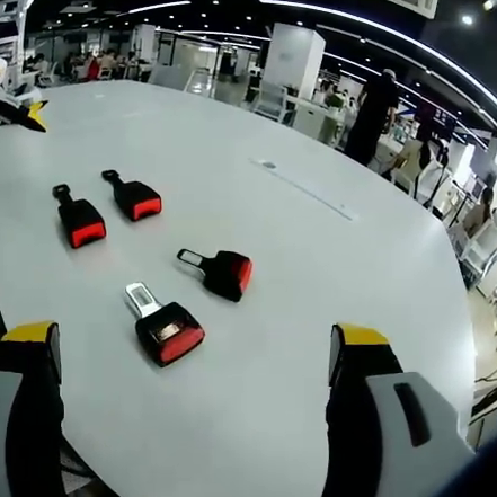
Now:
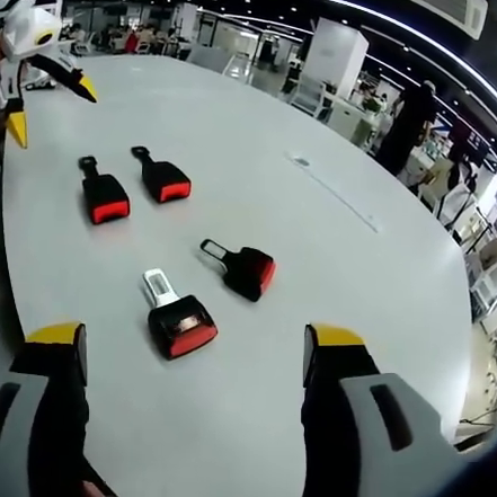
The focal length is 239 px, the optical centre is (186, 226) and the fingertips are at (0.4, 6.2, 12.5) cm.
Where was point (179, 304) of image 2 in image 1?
[164, 312]
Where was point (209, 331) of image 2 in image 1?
[196, 334]
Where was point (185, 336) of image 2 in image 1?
[174, 341]
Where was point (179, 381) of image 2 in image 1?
[173, 386]
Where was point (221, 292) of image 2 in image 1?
[203, 296]
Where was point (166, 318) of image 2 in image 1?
[152, 326]
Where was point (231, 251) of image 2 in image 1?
[207, 257]
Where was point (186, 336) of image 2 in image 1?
[175, 341]
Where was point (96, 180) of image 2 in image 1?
[71, 206]
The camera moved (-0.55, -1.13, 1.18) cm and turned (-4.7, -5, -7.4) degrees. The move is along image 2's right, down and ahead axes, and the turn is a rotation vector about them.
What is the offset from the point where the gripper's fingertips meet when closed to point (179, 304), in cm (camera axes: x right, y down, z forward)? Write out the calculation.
Match in image 1: (164, 312)
Lens distortion: small
Corrected for the turn = (164, 312) rotated by (4.7, 5, 7.4) degrees = (176, 288)
Shift in y = 288 - 304 = -16 px
Pixels from centre = 288 - 226 = 62 px
Depth = (focal length * move down - pixels from centre * move ahead) / shift = (239 * (-1.13) - 62 * 1.18) / (-16) = (-270.07 - 73.16) / (-16) = -343.23 / (-16) = 21.5 cm
Right of the camera ≈ -0.6 cm
Down from the camera ≈ 7.3 cm
Offset = (right, down, depth) - fingertips = (-0.6, 7.3, 21.5) - (0.4, 6.2, 12.5) = (-1.0, 1.1, 9.0) cm
Would closing now pinch that exact spot? no
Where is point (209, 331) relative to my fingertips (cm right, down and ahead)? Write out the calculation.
Match in image 1: (196, 334)
Lens distortion: small
Corrected for the turn = (196, 334) rotated by (4.7, 5, 7.4) degrees = (204, 313)
Shift in y = 313 - 331 = -18 px
Pixels from centre = 313 - 226 = 87 px
Depth = (focal length * move down - pixels from centre * move ahead) / shift = (239 * (-1.13) - 87 * 1.18) / (-18) = (-270.07 - 102.66) / (-18) = -372.73 / (-18) = 20.7 cm
Right of the camera ≈ 2.1 cm
Down from the camera ≈ 9.8 cm
Offset = (right, down, depth) - fingertips = (2.1, 9.8, 20.7) - (0.4, 6.2, 12.5) = (1.7, 3.6, 8.2) cm
Would closing now pinch that exact spot? no
